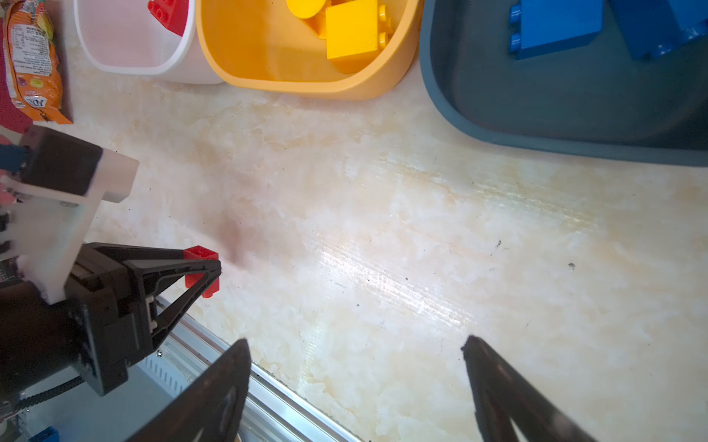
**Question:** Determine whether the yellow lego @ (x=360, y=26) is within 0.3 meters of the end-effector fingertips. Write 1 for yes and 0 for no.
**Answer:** 1

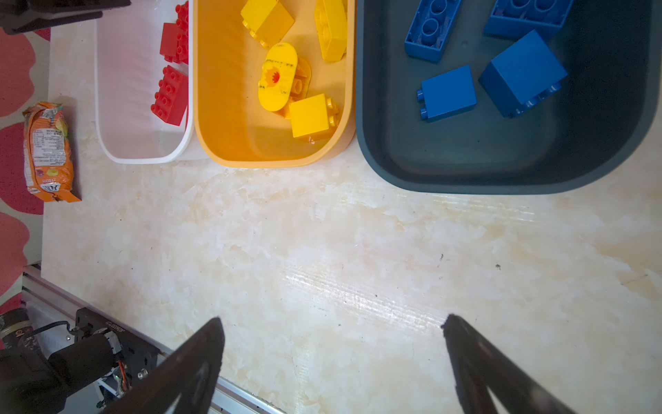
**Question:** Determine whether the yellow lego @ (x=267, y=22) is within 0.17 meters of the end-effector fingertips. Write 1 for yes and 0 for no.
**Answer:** 0

